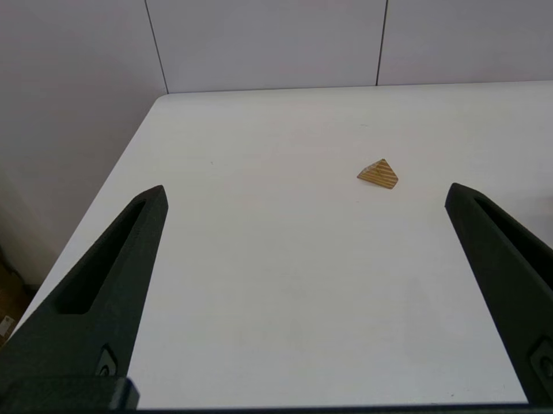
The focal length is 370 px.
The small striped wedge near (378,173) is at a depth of forty-seven centimetres.
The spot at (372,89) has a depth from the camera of sixty-nine centimetres.
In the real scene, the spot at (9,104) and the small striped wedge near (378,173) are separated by seventy-five centimetres, point to point.
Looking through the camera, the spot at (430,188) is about forty-six centimetres away.
